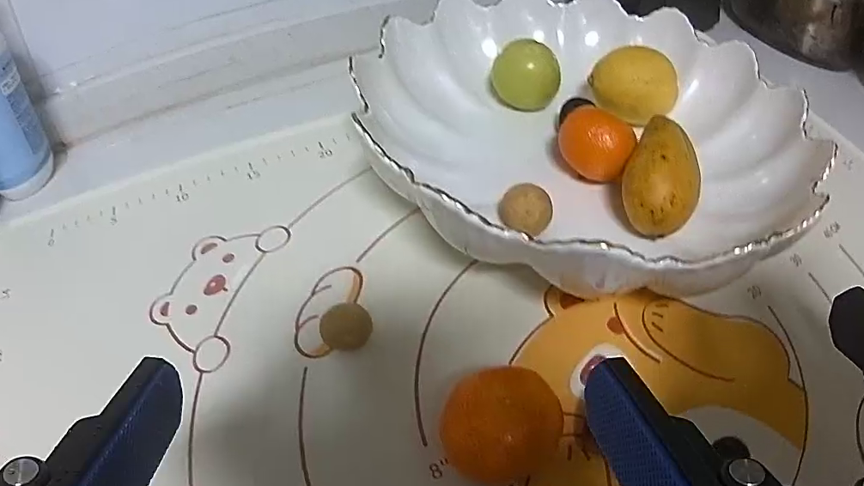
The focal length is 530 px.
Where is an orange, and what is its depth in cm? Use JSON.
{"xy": [501, 417], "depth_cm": 17.2}
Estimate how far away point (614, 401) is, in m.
0.096
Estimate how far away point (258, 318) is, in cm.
25.4
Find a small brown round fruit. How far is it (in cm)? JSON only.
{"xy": [525, 208], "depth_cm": 25.5}
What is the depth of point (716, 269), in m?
0.174
